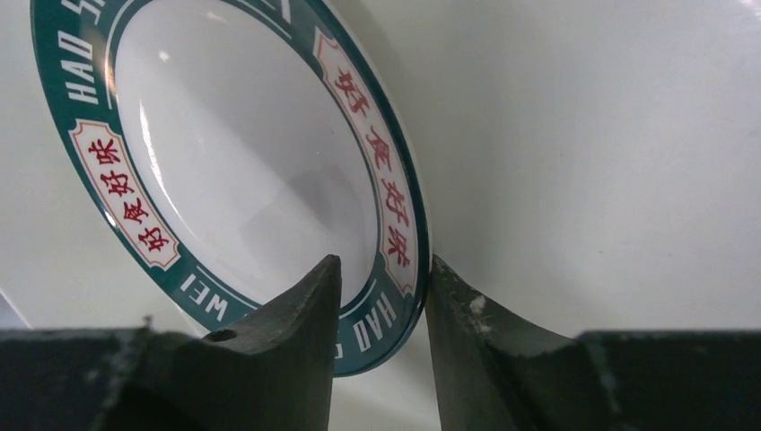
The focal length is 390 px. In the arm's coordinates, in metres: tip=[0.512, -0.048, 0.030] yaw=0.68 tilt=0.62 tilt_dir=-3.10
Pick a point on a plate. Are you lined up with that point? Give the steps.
Plate: pixel (228, 126)
Where the gripper would land if it went straight down: (382, 261)
Offset right in the image ~ -0.069 m
Offset up in the image ~ 0.044 m
Image right, in the arm's axes = (cos(yaw), sin(yaw)) = (cos(0.68), sin(0.68)) = (0.778, 0.629)
Image up, in the arm's axes = (-sin(yaw), cos(yaw)) = (-0.629, 0.778)
Move = offset right * image right + offset up * image up = -0.069 * (0.778, 0.629) + 0.044 * (-0.629, 0.778) = (-0.081, -0.009) m
New position = tip + move = (0.512, -0.048) + (-0.081, -0.009) = (0.431, -0.057) m
Length of the move = sqrt((-0.081)**2 + (-0.009)**2) = 0.081 m
Lined up (within 0.02 m)? 0.081 >= 0.02, so no
